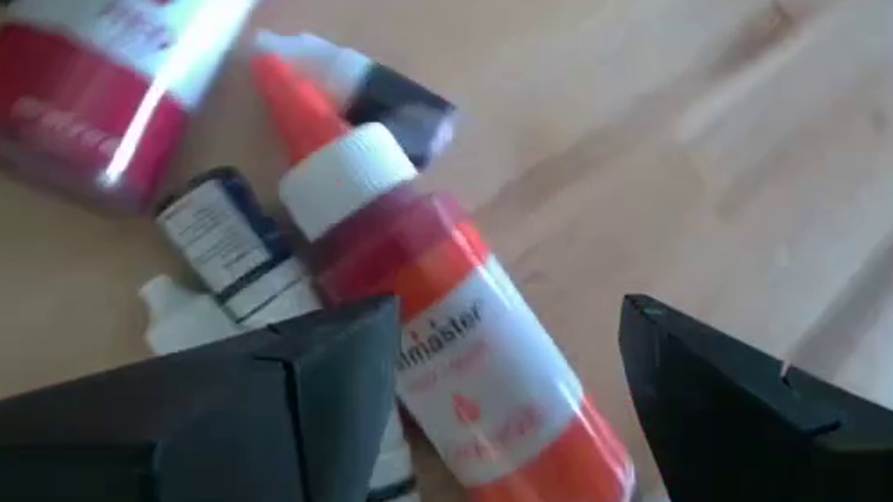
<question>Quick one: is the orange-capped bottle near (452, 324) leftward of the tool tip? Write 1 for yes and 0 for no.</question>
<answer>1</answer>
